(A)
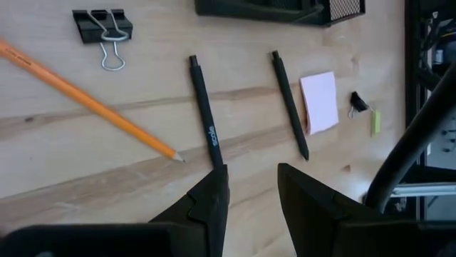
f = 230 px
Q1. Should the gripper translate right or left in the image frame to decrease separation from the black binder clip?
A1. right

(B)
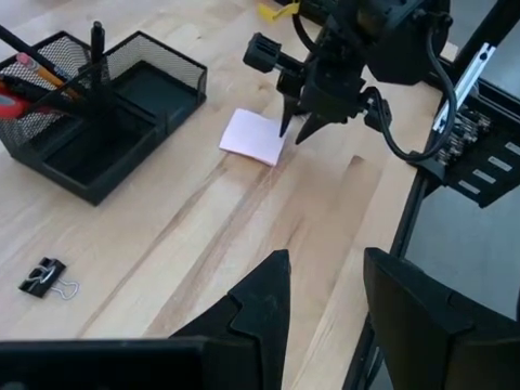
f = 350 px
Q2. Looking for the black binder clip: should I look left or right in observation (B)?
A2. left

